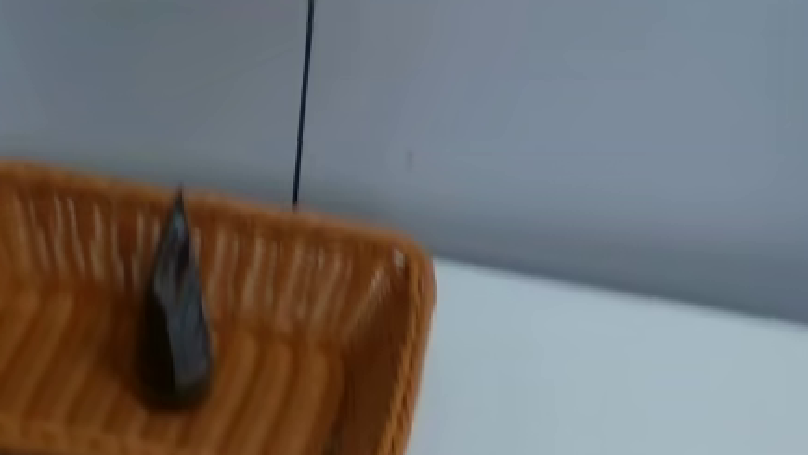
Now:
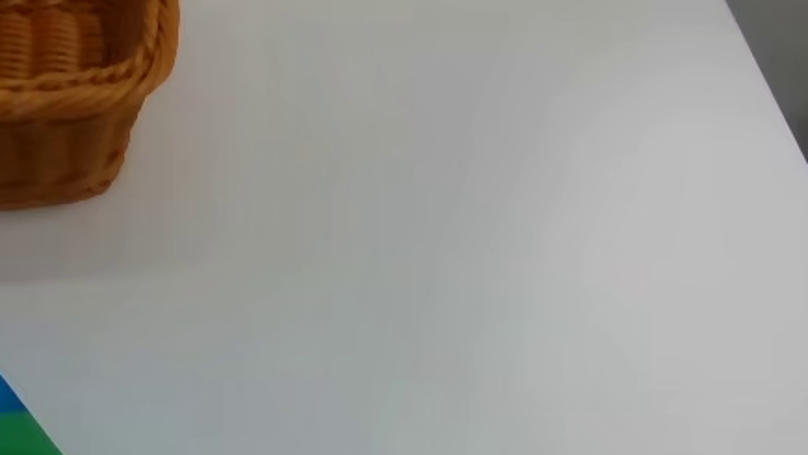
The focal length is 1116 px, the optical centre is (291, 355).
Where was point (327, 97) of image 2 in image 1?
out of view
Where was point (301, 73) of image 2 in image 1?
[498, 450]
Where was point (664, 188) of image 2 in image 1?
out of view
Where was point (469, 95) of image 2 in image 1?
out of view
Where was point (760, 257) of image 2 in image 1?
out of view
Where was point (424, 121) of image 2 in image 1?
out of view
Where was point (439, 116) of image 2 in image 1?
out of view
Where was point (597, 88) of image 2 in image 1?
out of view
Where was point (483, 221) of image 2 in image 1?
out of view
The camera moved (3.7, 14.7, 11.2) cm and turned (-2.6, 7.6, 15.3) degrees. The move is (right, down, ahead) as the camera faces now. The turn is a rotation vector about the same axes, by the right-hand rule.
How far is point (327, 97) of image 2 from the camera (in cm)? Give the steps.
Same point in image 1: out of view, so can't triangulate
Estimated depth ≈ 55.6 cm
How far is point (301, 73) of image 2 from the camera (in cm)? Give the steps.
Same point in image 1: (498, 450)
Lens distortion: small
With the camera's turn undone = (498, 450) rotated by (2.6, -7.6, -15.3) degrees = (360, 361)
Parallax in y = 361 − 73 = 288 px
Pixels from centre = 361 − 355 = 6 px
Depth = (focal length × move down − pixels from centre × move ahead) ÷ parallax = (1116 × 14.7 − 6 × 11.2) ÷ 288 = (16405.2 − 67.2) ÷ 288 = 16338 ÷ 288 = 56.7 cm
